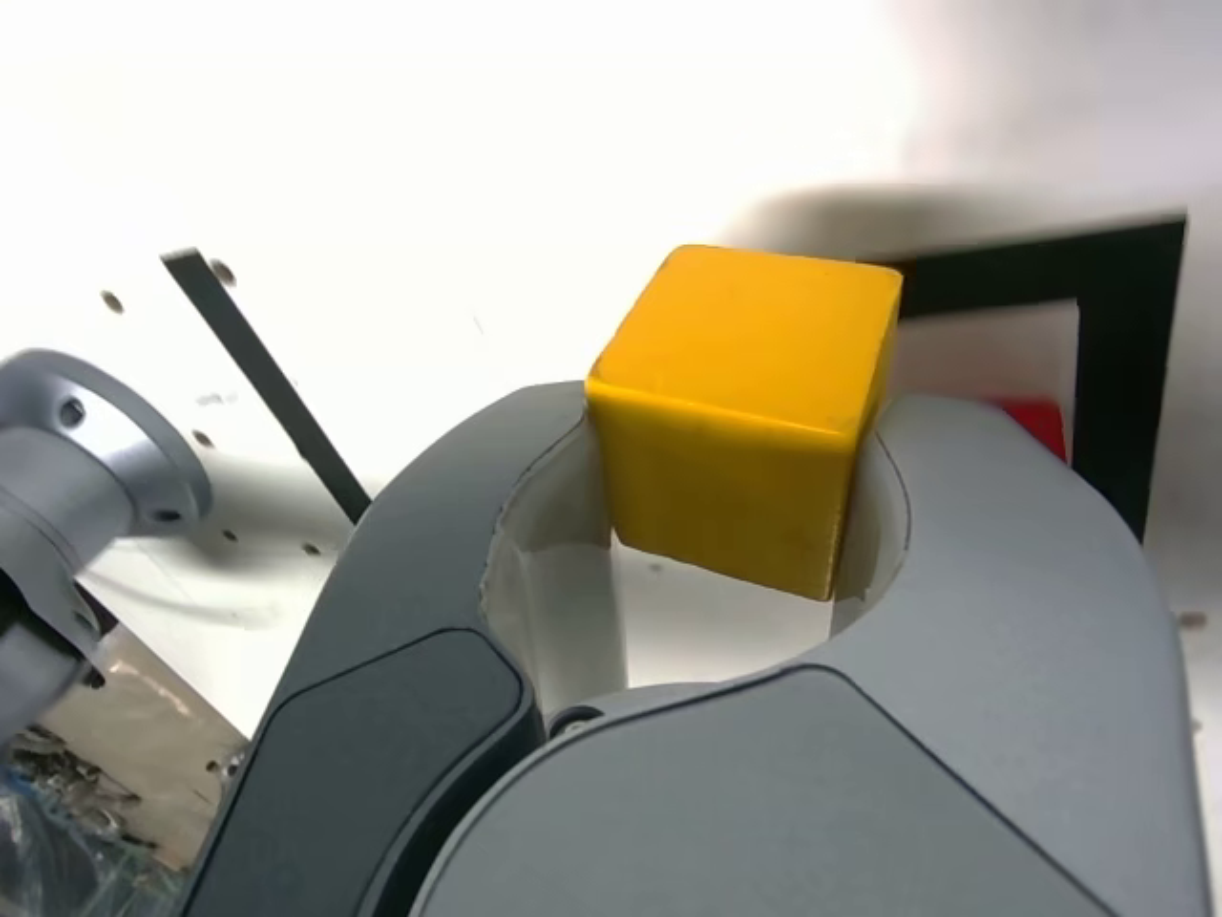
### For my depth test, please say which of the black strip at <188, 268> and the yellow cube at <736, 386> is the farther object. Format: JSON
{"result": "black strip"}

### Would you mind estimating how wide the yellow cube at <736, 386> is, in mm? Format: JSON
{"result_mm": 38}

